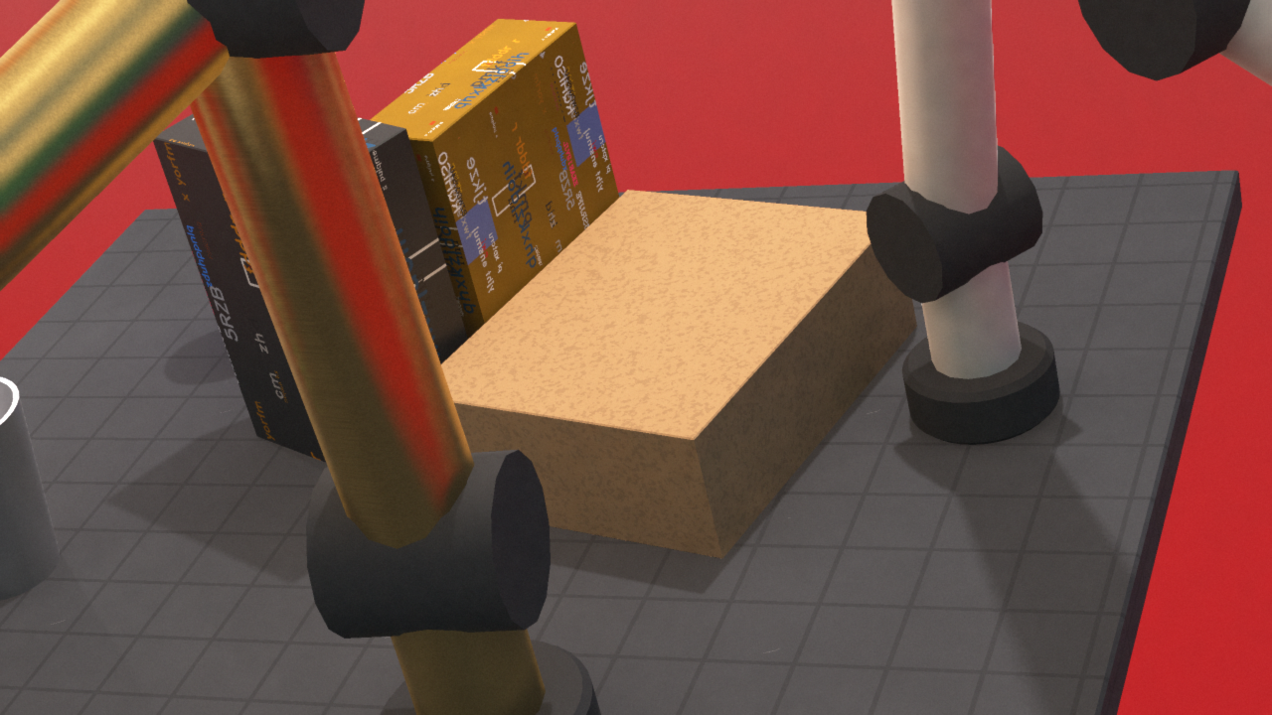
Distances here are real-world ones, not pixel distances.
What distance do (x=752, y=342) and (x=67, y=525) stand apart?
45.5 cm

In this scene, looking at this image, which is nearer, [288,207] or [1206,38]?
[1206,38]

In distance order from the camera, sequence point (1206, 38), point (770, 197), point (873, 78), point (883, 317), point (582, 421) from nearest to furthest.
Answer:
1. point (1206, 38)
2. point (582, 421)
3. point (883, 317)
4. point (770, 197)
5. point (873, 78)

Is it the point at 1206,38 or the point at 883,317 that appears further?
the point at 883,317

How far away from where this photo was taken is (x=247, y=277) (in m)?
1.440

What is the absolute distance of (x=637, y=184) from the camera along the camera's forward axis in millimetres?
3597

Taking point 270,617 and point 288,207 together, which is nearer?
point 288,207

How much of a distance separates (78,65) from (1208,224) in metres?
0.814

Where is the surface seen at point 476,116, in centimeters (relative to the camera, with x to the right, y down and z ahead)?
(-9.2, -14.0, 140.8)

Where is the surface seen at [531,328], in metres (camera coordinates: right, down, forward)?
(-0.061, -0.017, 1.418)

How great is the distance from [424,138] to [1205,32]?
1.987ft

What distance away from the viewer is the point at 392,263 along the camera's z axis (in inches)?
41.09

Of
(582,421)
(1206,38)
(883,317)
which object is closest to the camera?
(1206,38)

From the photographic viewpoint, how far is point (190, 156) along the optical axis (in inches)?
55.61

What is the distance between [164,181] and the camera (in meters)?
3.982

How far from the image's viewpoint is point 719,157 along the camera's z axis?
3614 mm

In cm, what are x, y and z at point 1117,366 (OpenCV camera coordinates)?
(27.7, 0.5, 139.6)

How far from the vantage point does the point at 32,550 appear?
1.435 m

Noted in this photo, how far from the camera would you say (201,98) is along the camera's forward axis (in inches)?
38.70

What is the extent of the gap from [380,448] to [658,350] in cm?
31.8

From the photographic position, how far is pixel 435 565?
1.104 meters

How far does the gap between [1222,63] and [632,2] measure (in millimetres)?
1110

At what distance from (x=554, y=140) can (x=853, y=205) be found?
254mm
